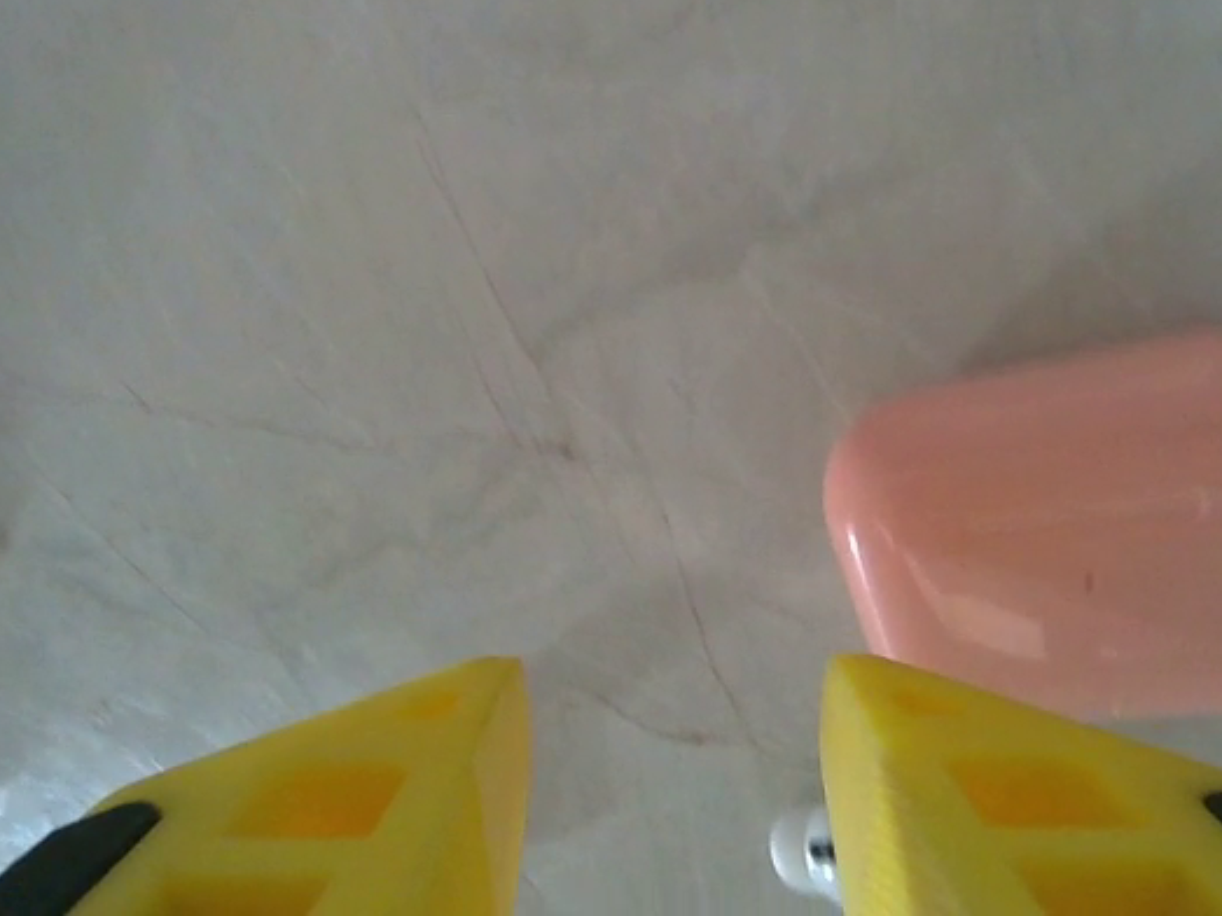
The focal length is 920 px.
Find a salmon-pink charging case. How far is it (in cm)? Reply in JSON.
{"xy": [1148, 529], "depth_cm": 9.8}
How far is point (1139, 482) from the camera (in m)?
0.098
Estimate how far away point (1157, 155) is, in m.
0.106
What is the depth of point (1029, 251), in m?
0.114
